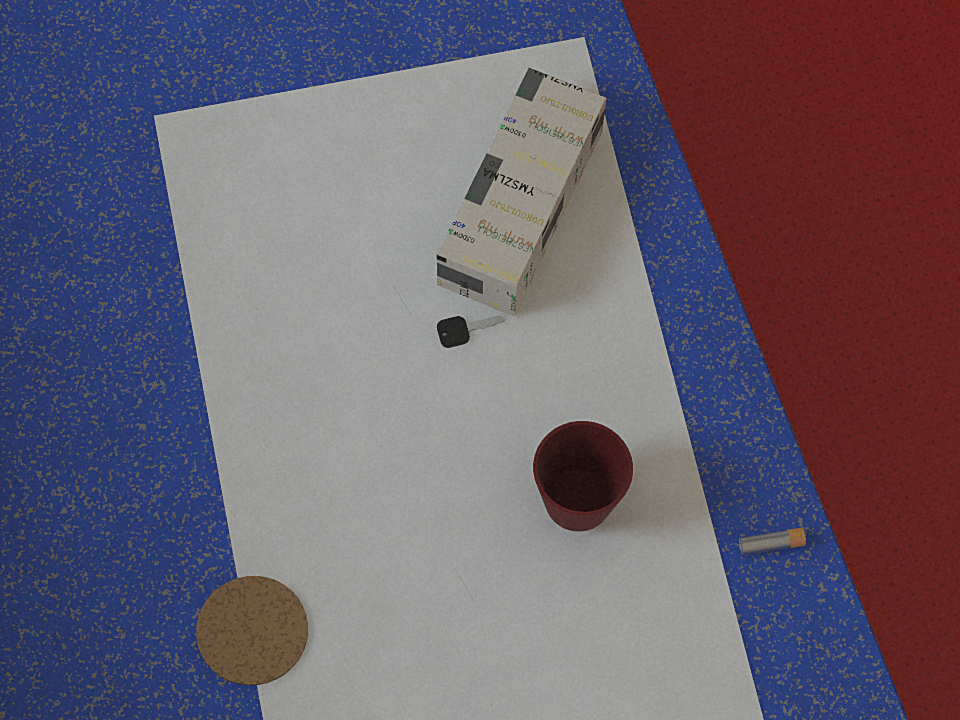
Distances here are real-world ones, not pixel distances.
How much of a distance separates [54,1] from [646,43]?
987 millimetres

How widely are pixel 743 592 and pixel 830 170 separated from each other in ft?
3.404

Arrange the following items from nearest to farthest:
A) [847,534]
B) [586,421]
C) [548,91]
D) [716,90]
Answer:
[586,421] < [548,91] < [847,534] < [716,90]

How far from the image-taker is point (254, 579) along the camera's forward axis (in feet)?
5.788

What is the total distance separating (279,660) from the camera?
174.1 cm

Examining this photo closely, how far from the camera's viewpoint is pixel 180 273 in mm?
1865

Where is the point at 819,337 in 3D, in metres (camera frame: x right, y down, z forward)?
(0.389, -0.026, 2.624)

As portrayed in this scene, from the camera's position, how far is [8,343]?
1.841 meters

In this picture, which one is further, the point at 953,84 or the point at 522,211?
the point at 953,84

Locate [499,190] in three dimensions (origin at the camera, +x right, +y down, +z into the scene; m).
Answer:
(0.016, -0.135, 1.825)

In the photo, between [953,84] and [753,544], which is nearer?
[753,544]

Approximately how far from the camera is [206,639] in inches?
68.74

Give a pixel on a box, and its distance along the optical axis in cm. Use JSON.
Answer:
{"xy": [520, 192], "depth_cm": 182.5}

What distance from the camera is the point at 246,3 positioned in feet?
6.427

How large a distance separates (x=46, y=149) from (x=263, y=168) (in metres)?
0.182

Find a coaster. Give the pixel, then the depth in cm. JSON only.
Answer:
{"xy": [252, 630], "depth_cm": 174.9}

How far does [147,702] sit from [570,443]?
0.377 m

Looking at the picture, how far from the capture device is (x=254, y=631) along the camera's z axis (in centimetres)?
174.9

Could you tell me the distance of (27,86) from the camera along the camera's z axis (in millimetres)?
1927
